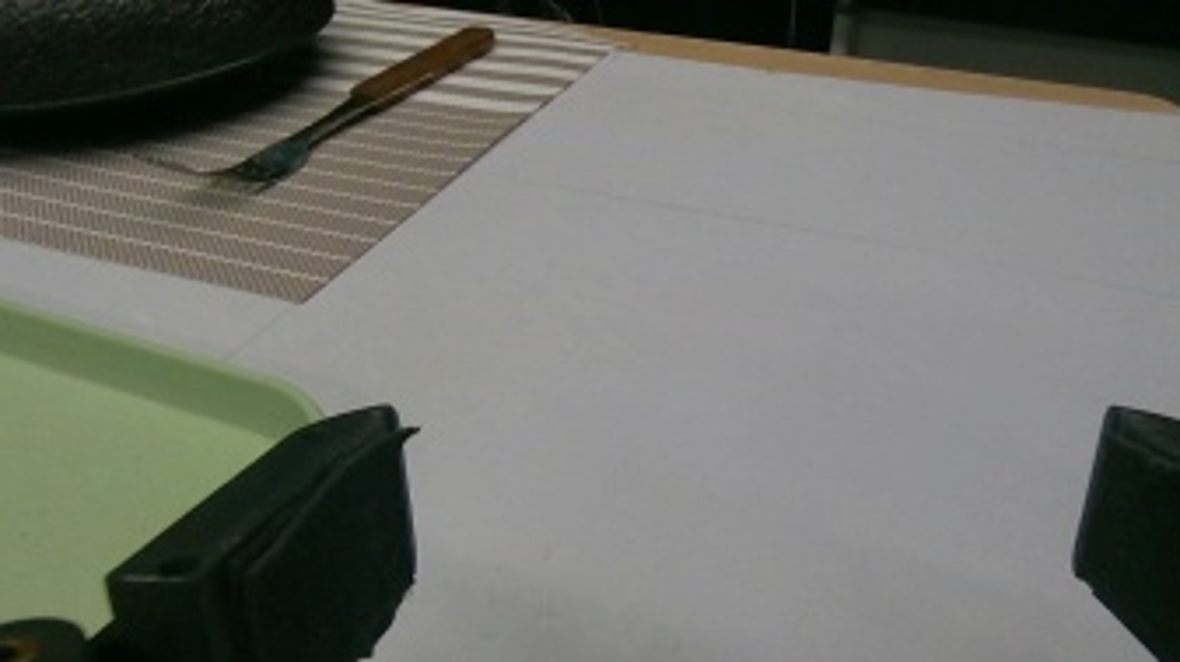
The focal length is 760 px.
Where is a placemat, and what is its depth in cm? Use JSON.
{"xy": [50, 183], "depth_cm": 28.2}
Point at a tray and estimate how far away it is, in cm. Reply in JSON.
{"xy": [103, 425], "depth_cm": 18.1}
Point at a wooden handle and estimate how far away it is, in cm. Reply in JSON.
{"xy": [463, 47], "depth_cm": 38.0}
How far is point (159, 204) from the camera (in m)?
0.271
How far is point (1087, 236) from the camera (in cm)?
26.1
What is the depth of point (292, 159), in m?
0.294
